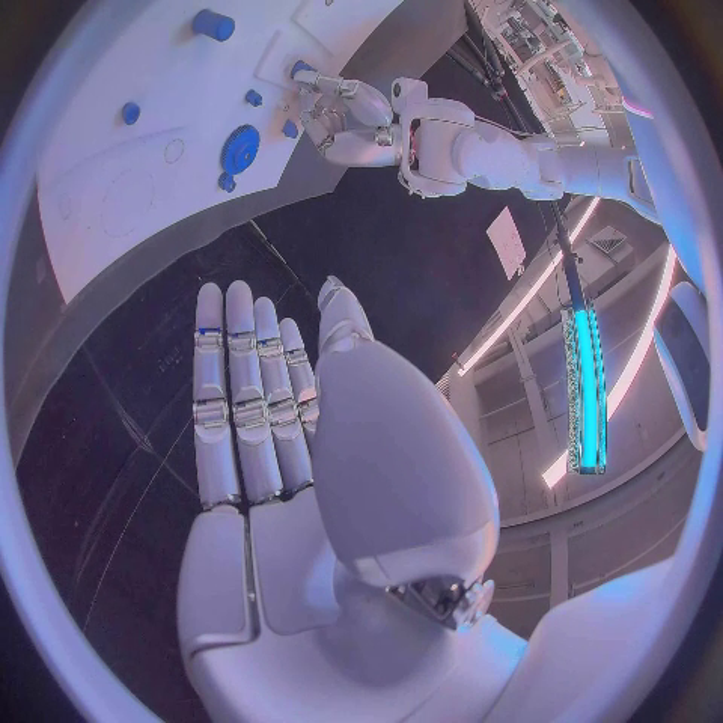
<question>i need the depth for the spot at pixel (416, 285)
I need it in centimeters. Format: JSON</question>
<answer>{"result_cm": 104.1}</answer>
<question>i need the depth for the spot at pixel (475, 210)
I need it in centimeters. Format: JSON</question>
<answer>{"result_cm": 89.9}</answer>
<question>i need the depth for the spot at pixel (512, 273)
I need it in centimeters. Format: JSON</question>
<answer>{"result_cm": 100.1}</answer>
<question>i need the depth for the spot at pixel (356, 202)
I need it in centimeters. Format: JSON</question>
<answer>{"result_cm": 88.9}</answer>
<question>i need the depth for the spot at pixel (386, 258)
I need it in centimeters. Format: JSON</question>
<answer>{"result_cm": 99.2}</answer>
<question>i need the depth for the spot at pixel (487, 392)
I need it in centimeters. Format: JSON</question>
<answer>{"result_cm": 296.3}</answer>
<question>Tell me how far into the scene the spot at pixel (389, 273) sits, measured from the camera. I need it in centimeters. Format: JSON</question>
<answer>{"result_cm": 101.9}</answer>
